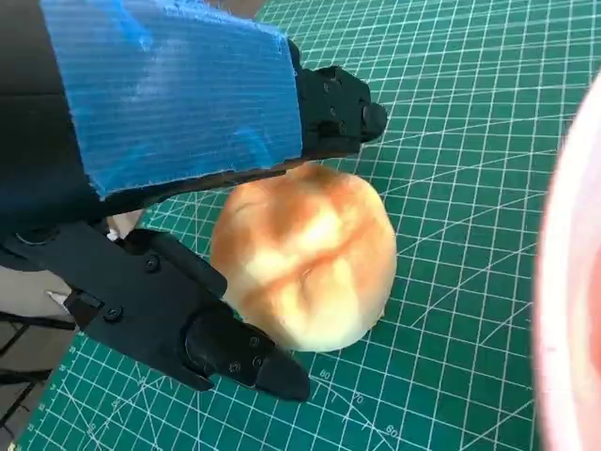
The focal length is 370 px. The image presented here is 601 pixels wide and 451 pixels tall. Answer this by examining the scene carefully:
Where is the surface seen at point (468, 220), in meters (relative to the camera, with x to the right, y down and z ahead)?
(0.071, -0.003, 0.155)

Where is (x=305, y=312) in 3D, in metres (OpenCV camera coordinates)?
(0.002, 0.028, 0.121)

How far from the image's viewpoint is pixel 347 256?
0.408ft

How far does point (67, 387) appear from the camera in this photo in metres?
0.186

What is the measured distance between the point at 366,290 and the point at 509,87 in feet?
0.437

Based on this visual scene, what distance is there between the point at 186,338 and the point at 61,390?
0.498ft

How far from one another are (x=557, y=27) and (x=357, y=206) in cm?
15.6

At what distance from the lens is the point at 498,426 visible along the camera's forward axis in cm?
11.8

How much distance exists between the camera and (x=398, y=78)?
210 mm

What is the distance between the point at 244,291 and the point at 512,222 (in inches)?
4.33

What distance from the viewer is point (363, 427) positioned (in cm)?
13.2

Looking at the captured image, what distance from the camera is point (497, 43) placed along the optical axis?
196 mm

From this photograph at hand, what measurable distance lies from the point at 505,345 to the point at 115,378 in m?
0.173

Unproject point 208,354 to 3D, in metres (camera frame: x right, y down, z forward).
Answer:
(-0.021, 0.030, 0.087)

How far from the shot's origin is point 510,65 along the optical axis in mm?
186

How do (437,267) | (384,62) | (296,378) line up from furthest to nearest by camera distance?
(384,62), (437,267), (296,378)

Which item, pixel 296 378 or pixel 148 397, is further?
pixel 148 397

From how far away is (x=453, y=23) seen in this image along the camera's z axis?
0.215 m

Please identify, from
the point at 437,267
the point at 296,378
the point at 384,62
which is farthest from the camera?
the point at 384,62

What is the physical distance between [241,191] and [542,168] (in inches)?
4.96

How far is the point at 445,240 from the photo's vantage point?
15.4 centimetres

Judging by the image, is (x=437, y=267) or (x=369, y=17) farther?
(x=369, y=17)

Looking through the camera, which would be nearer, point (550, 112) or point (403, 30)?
point (550, 112)
